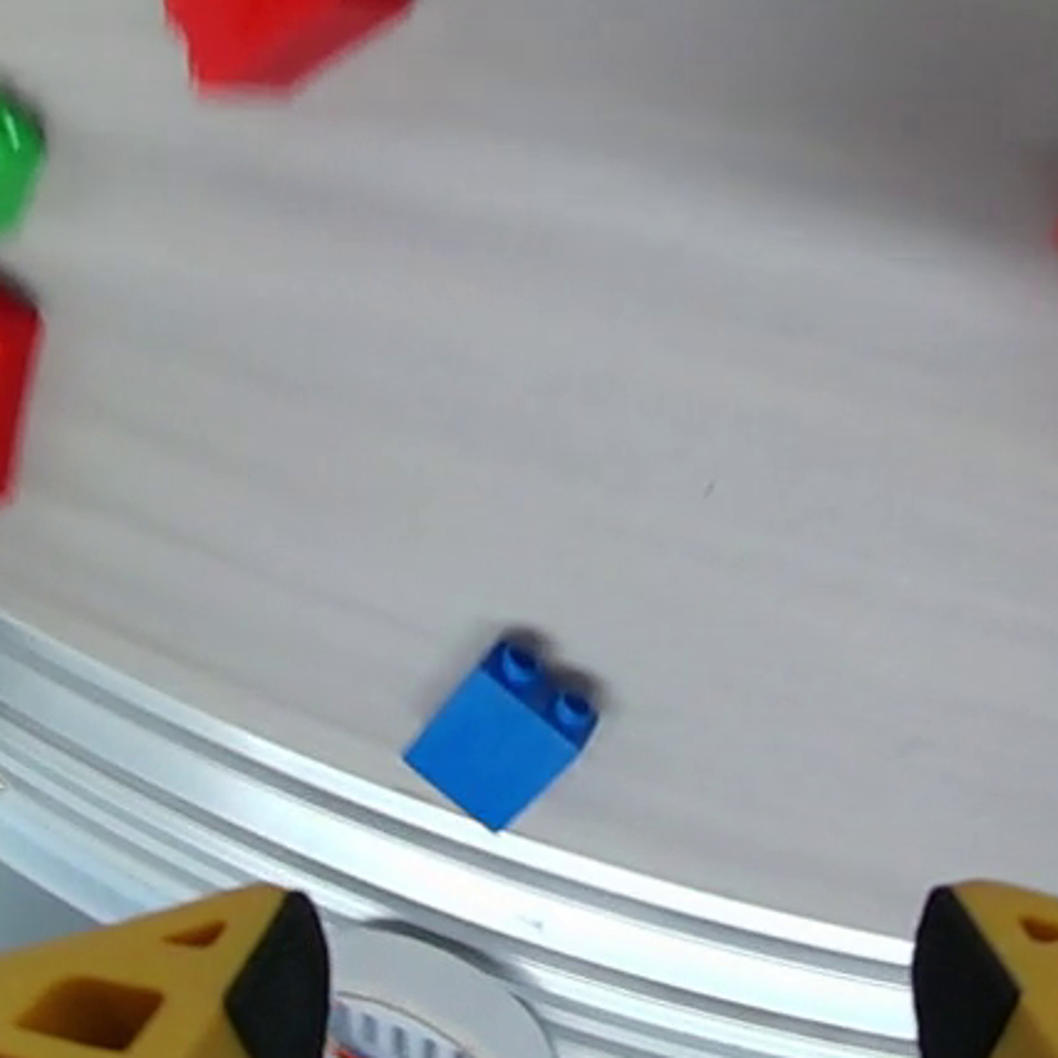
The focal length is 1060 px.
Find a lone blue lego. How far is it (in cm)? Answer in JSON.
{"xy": [501, 727], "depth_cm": 23.2}
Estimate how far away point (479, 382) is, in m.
0.23
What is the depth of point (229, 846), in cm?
29.2
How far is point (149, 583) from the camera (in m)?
0.27
